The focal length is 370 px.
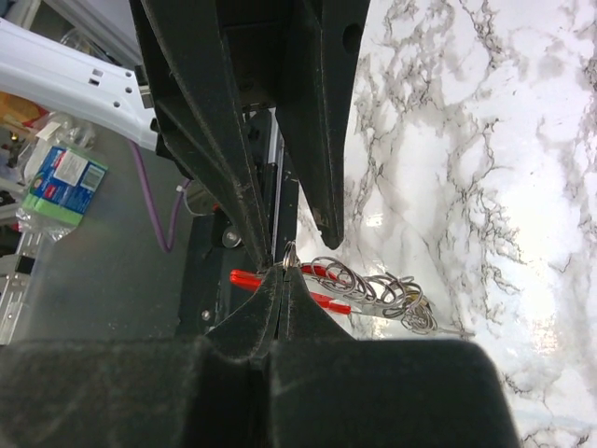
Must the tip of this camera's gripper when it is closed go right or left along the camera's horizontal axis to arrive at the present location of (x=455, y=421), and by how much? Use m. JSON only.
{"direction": "right", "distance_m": 0.019}

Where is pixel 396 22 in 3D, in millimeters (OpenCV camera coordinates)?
(123, -260, 464)

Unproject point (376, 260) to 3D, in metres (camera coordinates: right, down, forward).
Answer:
(0.076, 0.035, 0.372)

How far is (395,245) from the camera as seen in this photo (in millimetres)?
368

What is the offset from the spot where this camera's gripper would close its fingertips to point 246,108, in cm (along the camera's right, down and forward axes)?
(-2.0, -7.6, 2.8)

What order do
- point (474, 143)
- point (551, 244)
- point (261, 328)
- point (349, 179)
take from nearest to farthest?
1. point (261, 328)
2. point (551, 244)
3. point (474, 143)
4. point (349, 179)

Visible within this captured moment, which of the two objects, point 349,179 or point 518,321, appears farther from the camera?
point 349,179

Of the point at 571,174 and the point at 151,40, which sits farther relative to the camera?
the point at 571,174

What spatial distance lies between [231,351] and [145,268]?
50.2cm

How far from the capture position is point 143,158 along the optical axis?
617 mm

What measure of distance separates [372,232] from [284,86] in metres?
0.247

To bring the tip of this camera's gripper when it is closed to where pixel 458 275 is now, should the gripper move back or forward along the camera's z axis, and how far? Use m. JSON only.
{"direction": "forward", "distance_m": 0.182}

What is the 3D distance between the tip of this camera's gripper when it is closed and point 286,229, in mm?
289

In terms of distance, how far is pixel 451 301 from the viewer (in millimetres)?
326

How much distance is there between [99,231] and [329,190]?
580 millimetres

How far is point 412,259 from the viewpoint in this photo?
0.355 metres

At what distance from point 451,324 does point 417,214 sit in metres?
0.110

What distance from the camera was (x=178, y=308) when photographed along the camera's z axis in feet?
1.538

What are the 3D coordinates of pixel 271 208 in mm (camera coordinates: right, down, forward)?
(-36, -22, 460)

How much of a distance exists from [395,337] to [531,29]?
346mm

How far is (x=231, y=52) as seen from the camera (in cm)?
14.3

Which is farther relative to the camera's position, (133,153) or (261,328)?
(133,153)

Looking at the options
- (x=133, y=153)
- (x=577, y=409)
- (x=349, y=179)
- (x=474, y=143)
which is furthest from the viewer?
(x=133, y=153)

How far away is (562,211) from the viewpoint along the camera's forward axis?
30.9 centimetres

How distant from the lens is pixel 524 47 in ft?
1.227

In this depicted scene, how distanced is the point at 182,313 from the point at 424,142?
1.160 feet

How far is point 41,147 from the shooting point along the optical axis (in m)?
0.670
